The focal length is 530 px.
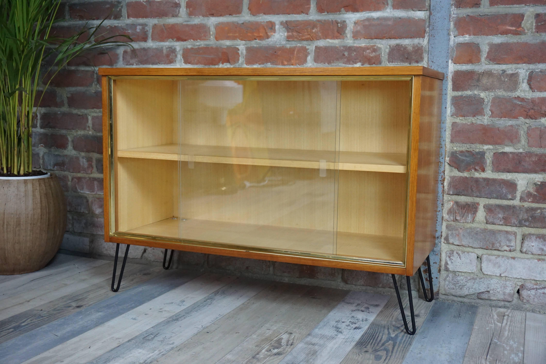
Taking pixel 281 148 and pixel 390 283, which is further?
pixel 390 283

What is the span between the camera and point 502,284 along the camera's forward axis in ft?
6.00

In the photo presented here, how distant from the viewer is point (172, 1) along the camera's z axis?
213 centimetres

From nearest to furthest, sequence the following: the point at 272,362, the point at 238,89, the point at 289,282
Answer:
1. the point at 272,362
2. the point at 238,89
3. the point at 289,282

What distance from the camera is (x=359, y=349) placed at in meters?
1.52

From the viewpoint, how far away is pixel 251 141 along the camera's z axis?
1.71 metres

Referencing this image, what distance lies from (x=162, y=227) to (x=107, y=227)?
0.20 m

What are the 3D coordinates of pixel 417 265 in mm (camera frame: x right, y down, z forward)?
(446, 257, 1645)

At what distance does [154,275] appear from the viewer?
2186 millimetres

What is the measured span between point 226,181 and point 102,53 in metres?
0.93

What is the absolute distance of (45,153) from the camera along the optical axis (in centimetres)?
246

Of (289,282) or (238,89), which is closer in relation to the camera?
(238,89)

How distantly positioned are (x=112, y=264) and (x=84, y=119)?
65 cm

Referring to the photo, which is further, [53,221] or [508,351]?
[53,221]

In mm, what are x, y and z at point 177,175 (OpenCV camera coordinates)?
(-330, -22, 1849)

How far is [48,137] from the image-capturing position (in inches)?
96.0

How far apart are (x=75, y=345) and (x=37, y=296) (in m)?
0.50

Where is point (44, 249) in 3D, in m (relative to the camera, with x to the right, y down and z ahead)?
(-0.93, 0.28, 2.17)

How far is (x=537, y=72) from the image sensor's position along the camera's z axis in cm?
170

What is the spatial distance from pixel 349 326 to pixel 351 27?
103 centimetres

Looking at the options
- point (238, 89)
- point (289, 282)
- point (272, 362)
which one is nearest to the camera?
point (272, 362)

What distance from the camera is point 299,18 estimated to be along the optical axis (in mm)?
1955

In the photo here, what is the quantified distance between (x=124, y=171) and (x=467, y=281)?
1279 mm
